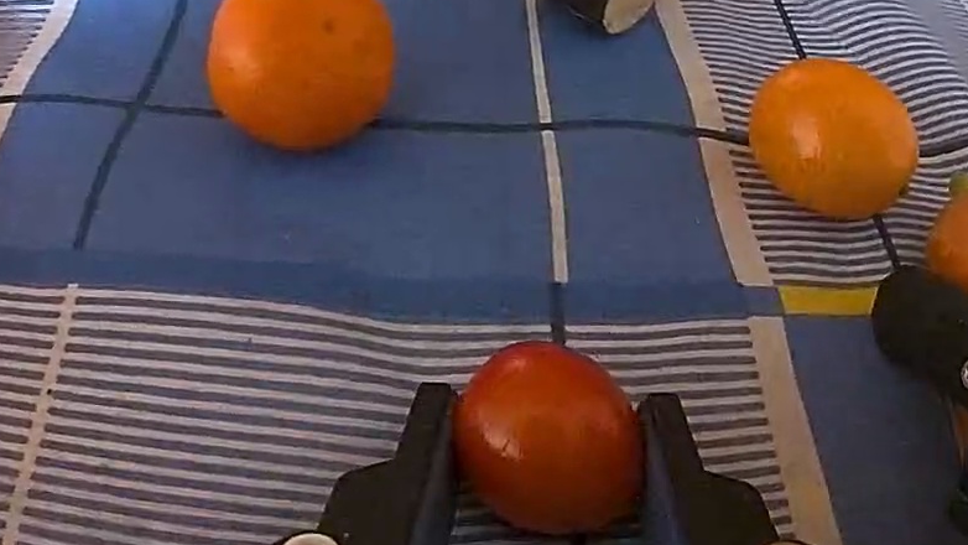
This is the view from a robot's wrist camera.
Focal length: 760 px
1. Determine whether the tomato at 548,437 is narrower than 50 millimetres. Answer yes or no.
yes
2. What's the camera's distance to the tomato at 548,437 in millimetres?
103 millimetres
